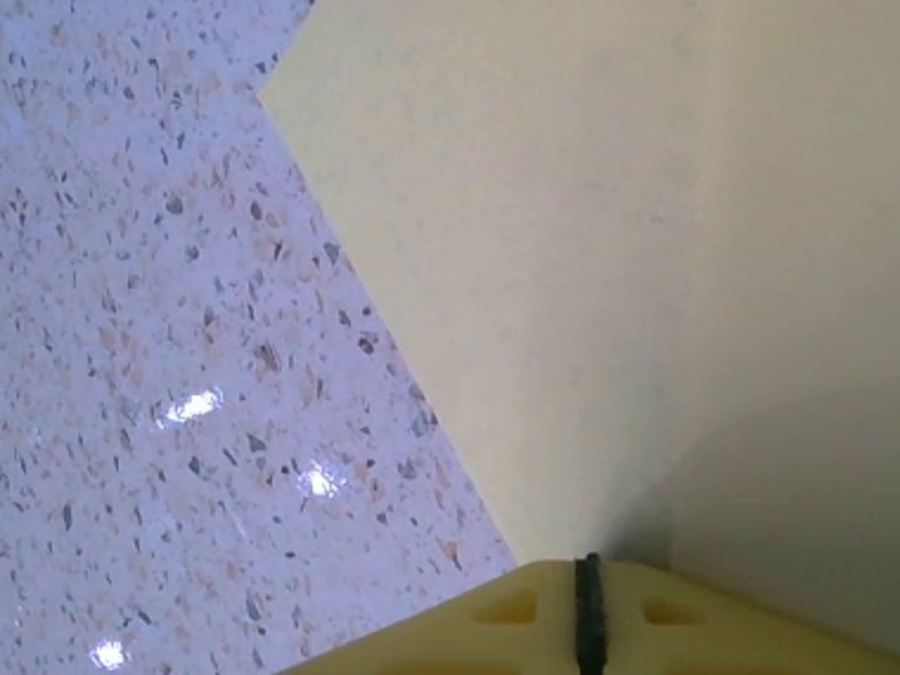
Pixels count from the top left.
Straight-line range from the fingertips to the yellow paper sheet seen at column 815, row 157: 2.0 inches.
